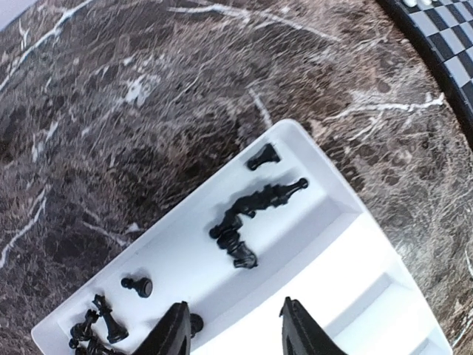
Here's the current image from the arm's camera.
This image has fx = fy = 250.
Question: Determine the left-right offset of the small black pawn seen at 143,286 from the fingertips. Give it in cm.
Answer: 6.6 centimeters left.

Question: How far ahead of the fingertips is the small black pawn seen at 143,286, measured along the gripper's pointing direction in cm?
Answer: Close to 5.7 centimeters.

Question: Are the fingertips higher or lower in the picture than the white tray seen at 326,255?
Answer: In the picture, the fingertips appear lower than the white tray seen at 326,255.

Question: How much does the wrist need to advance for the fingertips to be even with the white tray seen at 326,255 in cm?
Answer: Roughly 7.4 centimeters.

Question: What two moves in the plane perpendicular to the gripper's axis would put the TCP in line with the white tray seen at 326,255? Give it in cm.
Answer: Shift 6.9 centimeters right and 3.6 centimeters down.

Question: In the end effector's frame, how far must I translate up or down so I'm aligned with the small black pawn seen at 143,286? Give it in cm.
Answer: The gripper should go 5.2 centimeters down.

